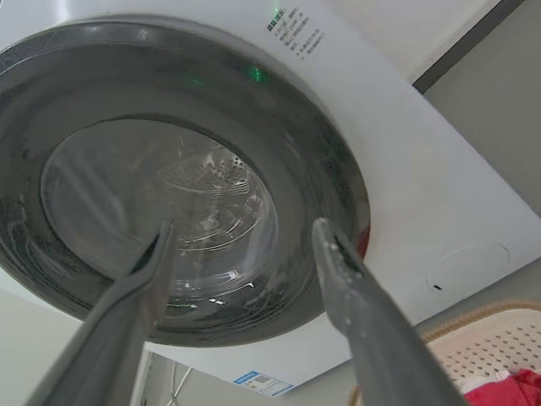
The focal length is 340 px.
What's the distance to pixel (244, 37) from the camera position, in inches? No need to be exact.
12 in
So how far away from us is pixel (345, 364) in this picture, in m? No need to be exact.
0.71 m
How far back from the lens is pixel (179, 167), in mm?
462 mm
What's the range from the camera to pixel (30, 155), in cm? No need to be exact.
36 cm
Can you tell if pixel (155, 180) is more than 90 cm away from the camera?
no
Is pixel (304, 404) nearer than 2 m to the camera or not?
yes
